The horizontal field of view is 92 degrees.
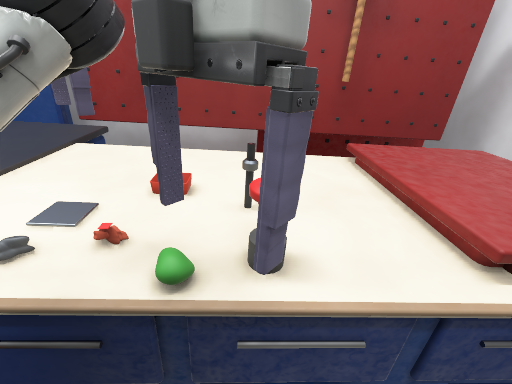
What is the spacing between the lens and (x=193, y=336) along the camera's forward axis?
634mm

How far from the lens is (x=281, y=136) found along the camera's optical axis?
0.137 metres

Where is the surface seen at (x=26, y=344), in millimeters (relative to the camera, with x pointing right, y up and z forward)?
(-556, -370, 604)

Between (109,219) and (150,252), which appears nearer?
(150,252)

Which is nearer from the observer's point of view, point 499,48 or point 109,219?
point 109,219

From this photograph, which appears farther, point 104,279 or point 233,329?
point 233,329

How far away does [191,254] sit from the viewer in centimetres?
61.8

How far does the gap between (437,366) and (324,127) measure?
4.611ft

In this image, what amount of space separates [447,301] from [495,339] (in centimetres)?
34.7

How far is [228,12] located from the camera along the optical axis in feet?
0.405

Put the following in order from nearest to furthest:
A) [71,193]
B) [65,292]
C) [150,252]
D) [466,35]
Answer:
[65,292]
[150,252]
[71,193]
[466,35]

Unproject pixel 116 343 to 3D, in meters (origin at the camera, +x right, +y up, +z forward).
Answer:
(-0.355, -0.385, 0.633)

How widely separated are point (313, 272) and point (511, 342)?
628mm

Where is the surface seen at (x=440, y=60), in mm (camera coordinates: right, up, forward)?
(1184, 844, 1598)

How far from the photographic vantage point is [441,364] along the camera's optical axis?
740 mm

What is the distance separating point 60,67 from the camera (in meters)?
0.224

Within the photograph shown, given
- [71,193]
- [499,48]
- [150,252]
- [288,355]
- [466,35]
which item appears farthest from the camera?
[499,48]

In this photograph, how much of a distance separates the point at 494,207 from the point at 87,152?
166.4 cm

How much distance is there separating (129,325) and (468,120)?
2.935 m

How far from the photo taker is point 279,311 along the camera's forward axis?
0.495 m

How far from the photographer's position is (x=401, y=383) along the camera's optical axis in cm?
81.7

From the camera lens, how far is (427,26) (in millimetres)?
1512

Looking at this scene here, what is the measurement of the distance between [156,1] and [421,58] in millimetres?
1982
